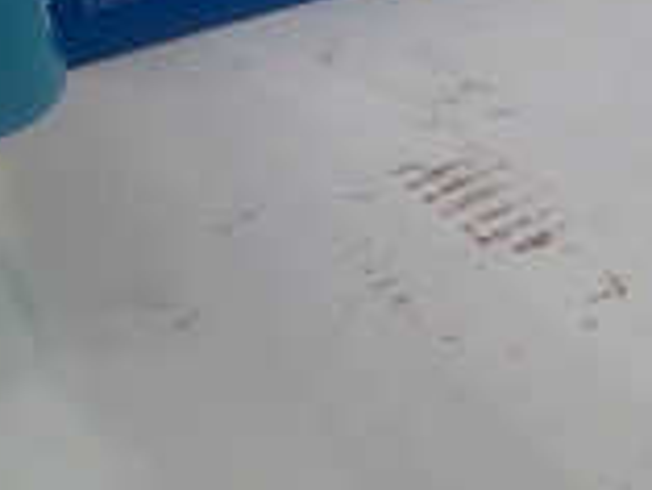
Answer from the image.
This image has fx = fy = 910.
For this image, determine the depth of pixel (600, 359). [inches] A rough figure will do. About 10 inches
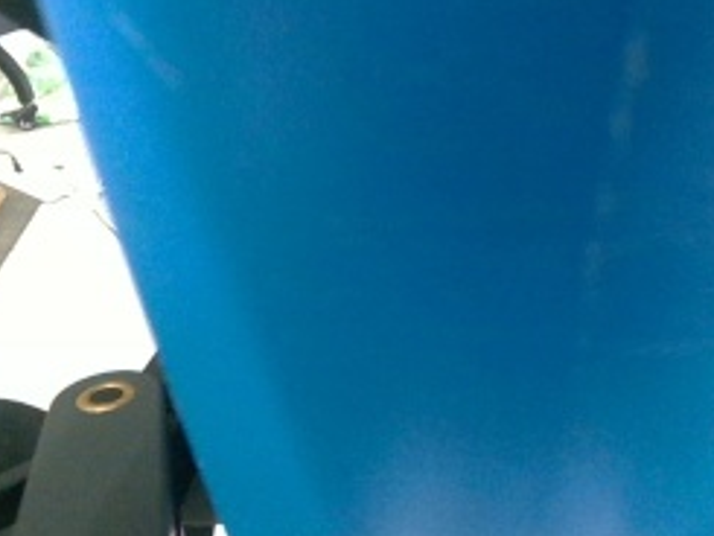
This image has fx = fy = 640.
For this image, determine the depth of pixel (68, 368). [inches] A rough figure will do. About 57 inches
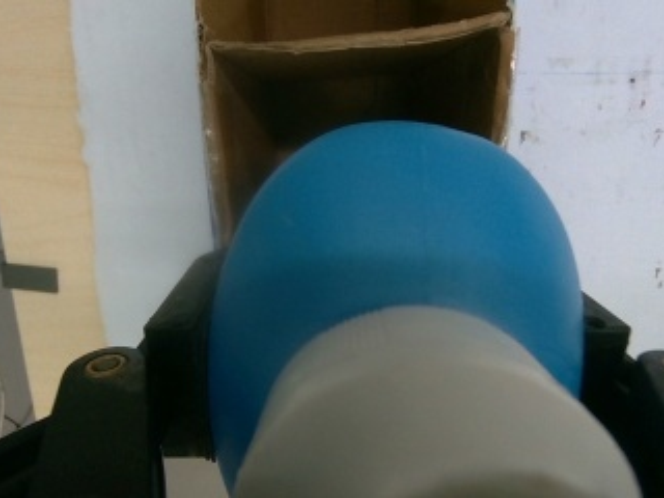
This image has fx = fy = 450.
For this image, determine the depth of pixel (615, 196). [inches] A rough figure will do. About 13 inches
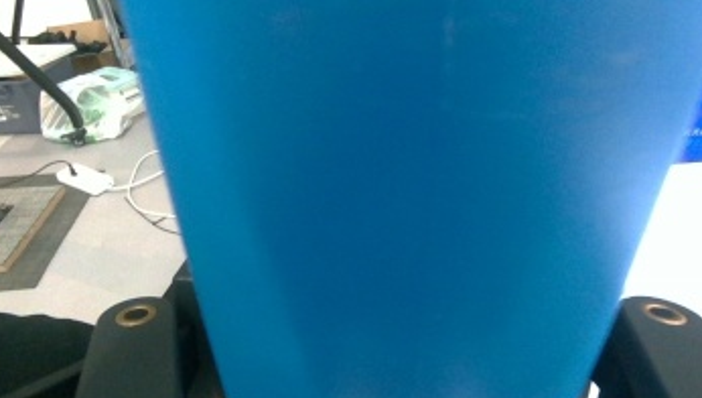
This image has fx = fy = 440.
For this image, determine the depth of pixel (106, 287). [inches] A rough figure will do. About 57 inches
